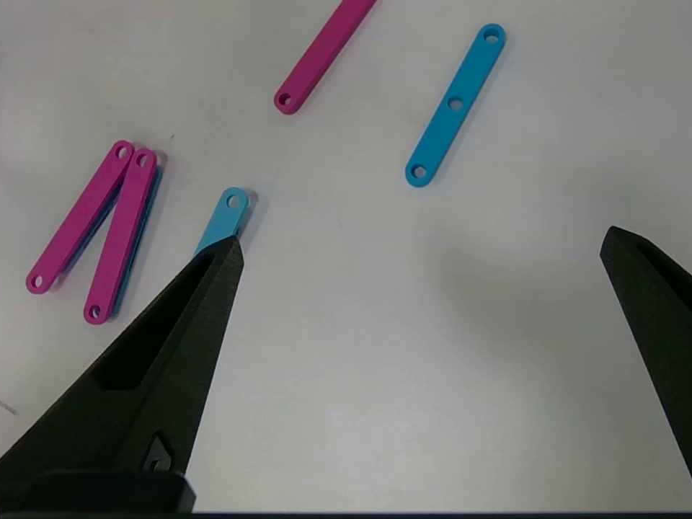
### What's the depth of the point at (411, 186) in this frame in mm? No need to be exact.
Looking through the camera, the point at (411, 186) is about 301 millimeters away.

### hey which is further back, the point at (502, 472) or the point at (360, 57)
Of the two, the point at (502, 472) and the point at (360, 57), the farther is the point at (360, 57).

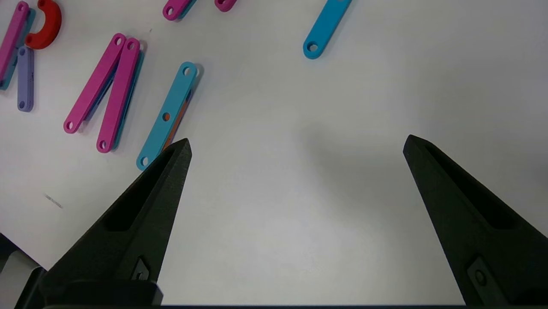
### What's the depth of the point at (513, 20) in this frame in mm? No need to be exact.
Looking through the camera, the point at (513, 20) is about 211 millimeters away.

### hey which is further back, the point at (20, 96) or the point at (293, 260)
Of the two, the point at (20, 96) and the point at (293, 260), the farther is the point at (20, 96).

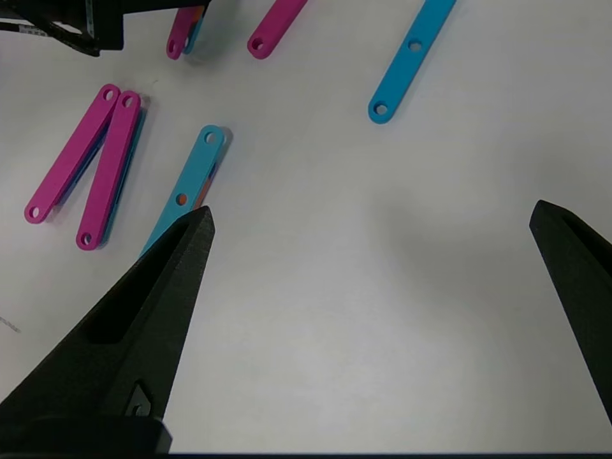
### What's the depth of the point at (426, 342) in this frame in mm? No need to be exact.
Looking through the camera, the point at (426, 342) is about 256 millimeters away.

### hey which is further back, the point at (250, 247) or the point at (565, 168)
Of the two, the point at (250, 247) and the point at (565, 168), the farther is the point at (250, 247).

